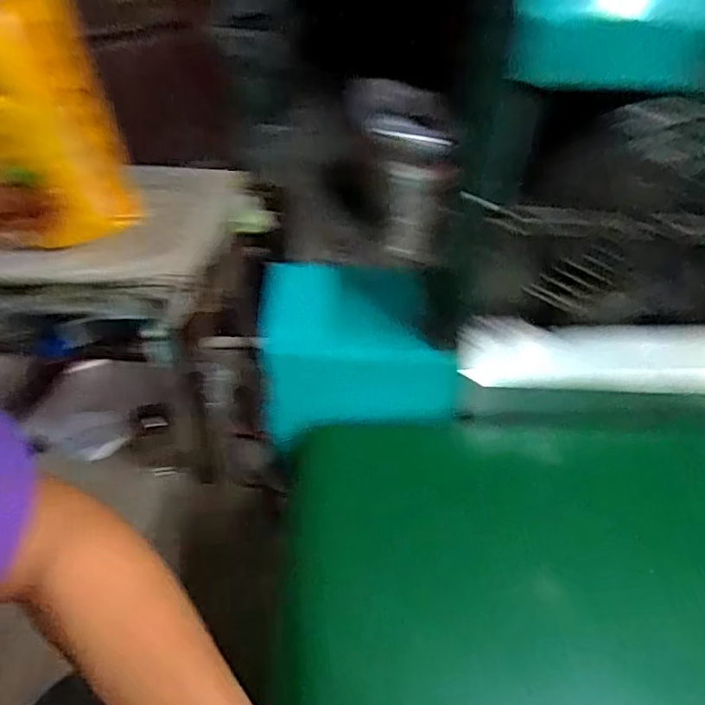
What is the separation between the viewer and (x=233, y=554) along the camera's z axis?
1.22 metres

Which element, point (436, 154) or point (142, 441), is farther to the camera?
point (436, 154)

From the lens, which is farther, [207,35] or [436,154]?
[207,35]

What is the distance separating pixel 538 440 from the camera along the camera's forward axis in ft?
1.72

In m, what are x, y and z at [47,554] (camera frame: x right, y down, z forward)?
(-0.177, 0.117, 0.324)

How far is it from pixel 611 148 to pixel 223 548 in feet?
3.74

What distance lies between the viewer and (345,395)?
0.49m

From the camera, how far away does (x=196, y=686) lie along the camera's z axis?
0.933ft

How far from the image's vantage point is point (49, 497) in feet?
1.10

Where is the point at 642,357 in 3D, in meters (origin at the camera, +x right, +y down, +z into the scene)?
(0.245, 0.004, 0.470)

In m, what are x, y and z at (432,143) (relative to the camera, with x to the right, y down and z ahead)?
(0.245, -0.640, 1.710)

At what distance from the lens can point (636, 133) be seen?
30.7 centimetres

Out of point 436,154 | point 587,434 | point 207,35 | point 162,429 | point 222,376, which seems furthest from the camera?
point 207,35

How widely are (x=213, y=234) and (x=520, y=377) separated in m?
0.69

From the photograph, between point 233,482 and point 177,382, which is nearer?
point 233,482

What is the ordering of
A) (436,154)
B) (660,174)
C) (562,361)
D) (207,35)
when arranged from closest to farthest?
1. (660,174)
2. (562,361)
3. (436,154)
4. (207,35)

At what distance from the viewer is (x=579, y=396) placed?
0.47 meters

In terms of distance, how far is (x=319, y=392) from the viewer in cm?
49.5

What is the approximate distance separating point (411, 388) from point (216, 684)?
0.880 feet

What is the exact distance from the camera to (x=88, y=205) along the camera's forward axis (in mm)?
924

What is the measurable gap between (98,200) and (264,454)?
59.4 centimetres

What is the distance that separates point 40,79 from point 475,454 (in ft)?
2.39

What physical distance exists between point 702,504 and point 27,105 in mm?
912
